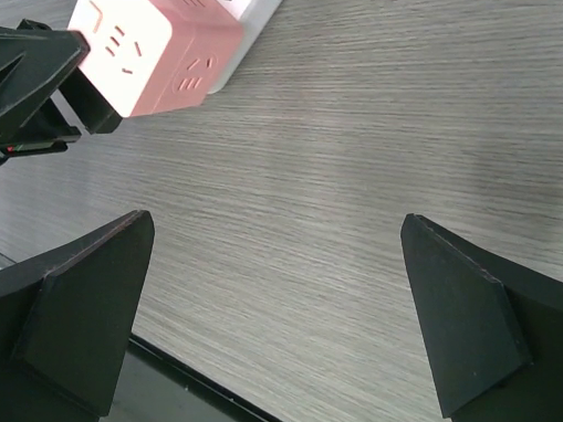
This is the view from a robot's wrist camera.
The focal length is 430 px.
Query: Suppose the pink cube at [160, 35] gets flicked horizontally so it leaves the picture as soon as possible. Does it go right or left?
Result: Left
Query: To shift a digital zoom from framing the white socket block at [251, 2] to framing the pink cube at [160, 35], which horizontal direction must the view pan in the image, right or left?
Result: Left
